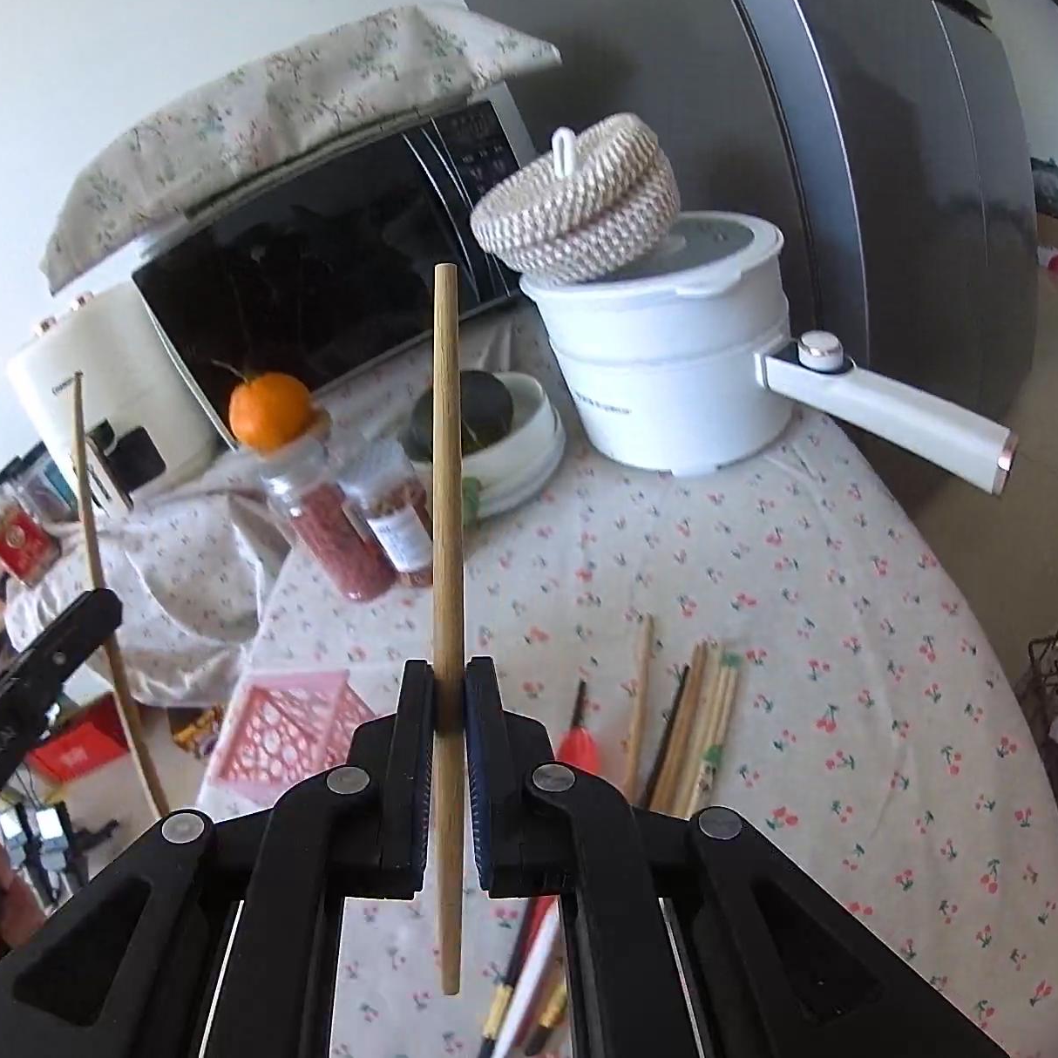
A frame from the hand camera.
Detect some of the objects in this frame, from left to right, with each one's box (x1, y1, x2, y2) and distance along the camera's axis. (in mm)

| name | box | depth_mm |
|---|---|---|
| black microwave oven | [133, 101, 519, 442] | 528 |
| pink plastic basket | [207, 670, 373, 806] | 322 |
| orange fruit | [228, 373, 313, 453] | 467 |
| glass jar | [261, 434, 397, 601] | 402 |
| glass jar | [339, 438, 433, 587] | 408 |
| white bowl | [414, 372, 556, 497] | 453 |
| woven basket | [471, 113, 680, 284] | 295 |
| white electric pot | [521, 213, 1015, 493] | 350 |

